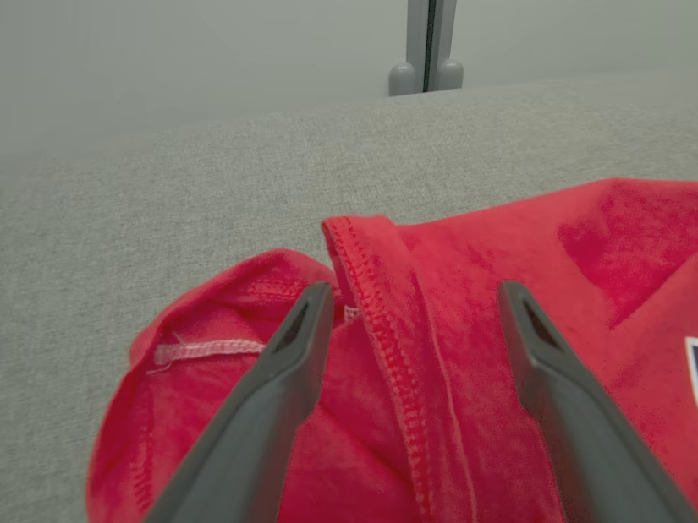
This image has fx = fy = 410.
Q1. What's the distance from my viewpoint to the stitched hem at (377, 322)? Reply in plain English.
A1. Looking through the camera, the stitched hem at (377, 322) is about 11.0 cm away.

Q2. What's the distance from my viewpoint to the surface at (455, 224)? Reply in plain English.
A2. Looking through the camera, the surface at (455, 224) is about 13.1 cm away.

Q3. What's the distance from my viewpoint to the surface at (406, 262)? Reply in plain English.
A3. Looking through the camera, the surface at (406, 262) is about 11.8 cm away.

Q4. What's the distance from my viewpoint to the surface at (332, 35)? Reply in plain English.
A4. Looking through the camera, the surface at (332, 35) is about 55.9 cm away.

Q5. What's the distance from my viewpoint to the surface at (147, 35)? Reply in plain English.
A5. Looking through the camera, the surface at (147, 35) is about 53.1 cm away.

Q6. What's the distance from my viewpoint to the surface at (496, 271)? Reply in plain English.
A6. Looking through the camera, the surface at (496, 271) is about 11.9 cm away.

